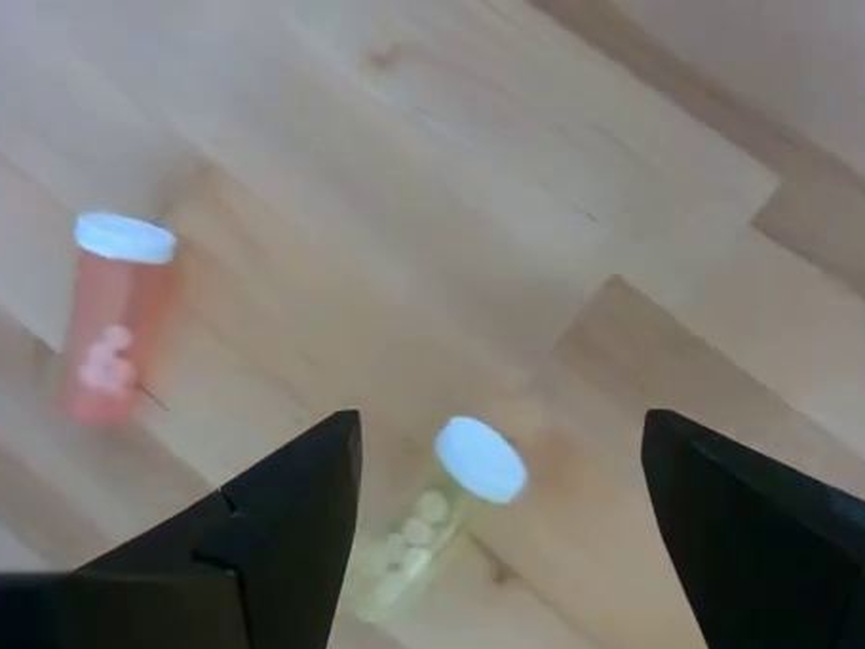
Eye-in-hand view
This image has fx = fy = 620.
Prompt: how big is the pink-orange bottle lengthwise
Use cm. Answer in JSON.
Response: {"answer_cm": 6.8}

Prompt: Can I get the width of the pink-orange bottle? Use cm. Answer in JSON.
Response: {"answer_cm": 2.6}

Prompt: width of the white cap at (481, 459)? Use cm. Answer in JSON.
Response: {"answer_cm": 2.7}

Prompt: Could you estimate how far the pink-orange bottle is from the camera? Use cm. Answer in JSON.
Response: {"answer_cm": 18.0}

